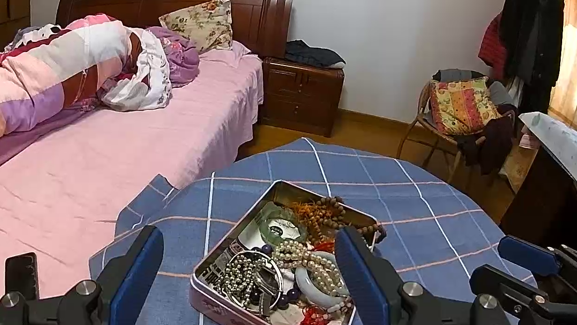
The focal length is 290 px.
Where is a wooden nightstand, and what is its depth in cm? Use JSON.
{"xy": [303, 95], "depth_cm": 183.7}
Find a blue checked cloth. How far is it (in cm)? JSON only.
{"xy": [408, 197], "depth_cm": 44.4}
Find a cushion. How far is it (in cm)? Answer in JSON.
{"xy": [461, 109], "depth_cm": 125.4}
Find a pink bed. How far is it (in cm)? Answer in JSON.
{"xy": [59, 169], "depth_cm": 62.9}
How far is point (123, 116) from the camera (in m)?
0.92
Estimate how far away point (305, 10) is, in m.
1.90
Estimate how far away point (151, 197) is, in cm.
58.5
